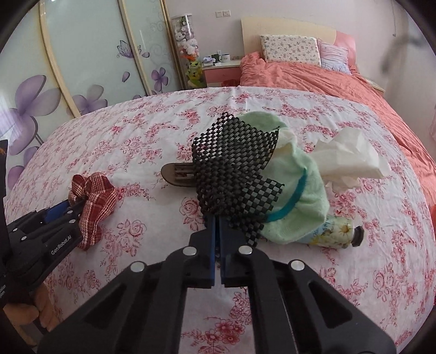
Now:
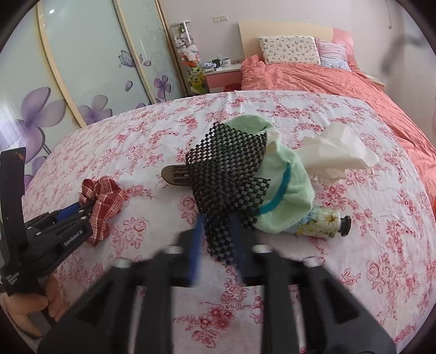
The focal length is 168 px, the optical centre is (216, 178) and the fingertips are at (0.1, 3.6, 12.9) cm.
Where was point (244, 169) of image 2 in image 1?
[257, 170]
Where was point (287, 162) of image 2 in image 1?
[304, 169]
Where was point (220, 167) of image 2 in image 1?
[231, 165]
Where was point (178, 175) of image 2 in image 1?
[180, 174]
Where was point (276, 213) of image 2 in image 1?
[286, 222]
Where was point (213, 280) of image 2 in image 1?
[221, 294]
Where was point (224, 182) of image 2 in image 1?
[234, 182]
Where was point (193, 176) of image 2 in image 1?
[200, 172]
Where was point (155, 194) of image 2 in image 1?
[153, 195]
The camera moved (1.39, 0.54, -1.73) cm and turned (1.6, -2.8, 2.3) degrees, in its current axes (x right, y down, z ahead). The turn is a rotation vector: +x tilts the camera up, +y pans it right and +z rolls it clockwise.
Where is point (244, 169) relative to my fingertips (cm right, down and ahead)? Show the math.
In image 1: (257, 170)
Lens distortion: small
Corrected for the turn = (257, 170) rotated by (-1.6, 2.8, -2.3) degrees = (265, 173)
Disparity in x = 265 - 244 = 21 px
Pixels from centre = 265 - 216 = 49 px
Depth = (focal length * move right - pixels from centre * move ahead) / disparity = (168 * 1.39 - 49 * (-1.73)) / 21 = (233.52 - (-84.77)) / 21 = 318.29 / 21 = 15.2 cm
Right of the camera = (x - centre x) * depth / focal length = (244 - 216) * 15.2 / 168 = 2.5 cm
Down from the camera = (y - centre y) * depth / focal length = (169 - 178) * 15.2 / 168 = -0.8 cm
From the fingertips = (right, down, depth) - fingertips = (2.5, -0.8, 15.2) - (0.1, 3.6, 12.9) = (2.4, -4.4, 2.3) cm
Between the fingers? no
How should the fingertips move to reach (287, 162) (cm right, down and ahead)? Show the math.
In image 1: (304, 169)
Lens distortion: too large to triangulate
Estimated depth ≈ 12.1 cm
Right of the camera ≈ 5.5 cm
Down from the camera ≈ -1.2 cm
From the fingertips = (right, down, depth) - fingertips = (5.5, -1.2, 12.1) - (0.1, 3.6, 12.9) = (5.4, -4.8, -0.8) cm
Between the fingers? no
